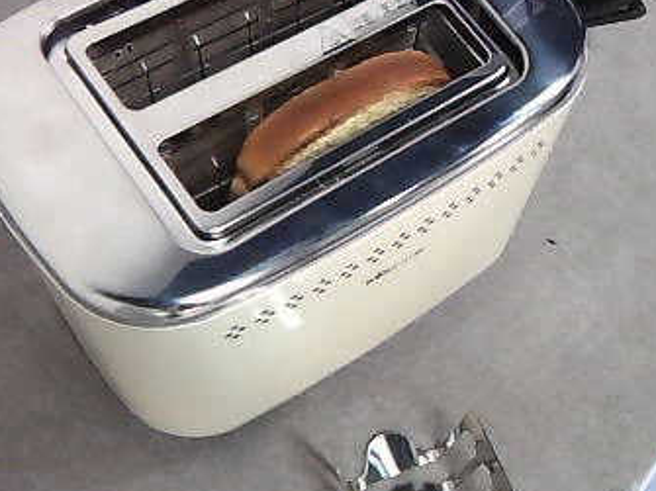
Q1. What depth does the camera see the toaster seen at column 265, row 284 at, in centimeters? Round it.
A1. ~33 centimeters.

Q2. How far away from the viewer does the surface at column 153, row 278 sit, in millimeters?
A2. ~322 millimeters.

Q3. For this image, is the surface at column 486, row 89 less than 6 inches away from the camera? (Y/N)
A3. N.

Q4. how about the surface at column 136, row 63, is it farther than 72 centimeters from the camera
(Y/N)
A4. N.

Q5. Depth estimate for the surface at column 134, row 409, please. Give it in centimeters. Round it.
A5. ~45 centimeters.

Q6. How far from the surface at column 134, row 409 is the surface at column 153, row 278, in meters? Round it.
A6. ~0.15 meters.

